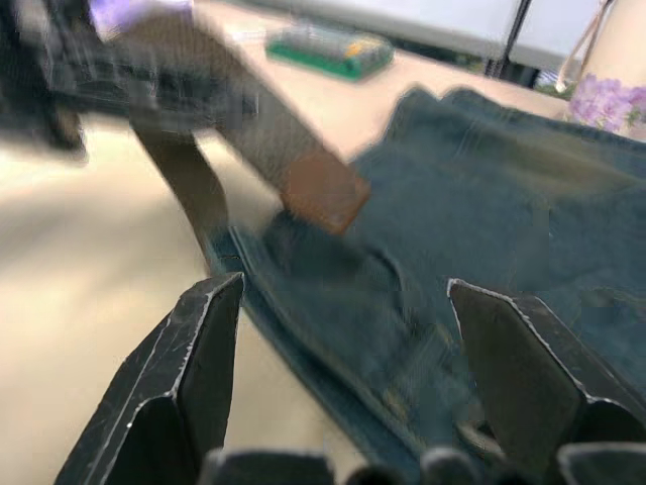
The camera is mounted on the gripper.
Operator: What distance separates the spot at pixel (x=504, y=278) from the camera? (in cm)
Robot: It's about 22.6 centimetres away.
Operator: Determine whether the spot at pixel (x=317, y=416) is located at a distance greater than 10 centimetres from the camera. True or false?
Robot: true
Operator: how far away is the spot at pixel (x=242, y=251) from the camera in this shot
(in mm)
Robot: It's 223 millimetres away.
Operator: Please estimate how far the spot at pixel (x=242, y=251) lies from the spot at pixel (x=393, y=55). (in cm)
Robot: ~45.8 centimetres
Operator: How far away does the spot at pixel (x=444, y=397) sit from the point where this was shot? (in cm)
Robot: 17.0 centimetres, roughly.
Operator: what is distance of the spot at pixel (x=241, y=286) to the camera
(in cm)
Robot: Close to 10.4 centimetres.
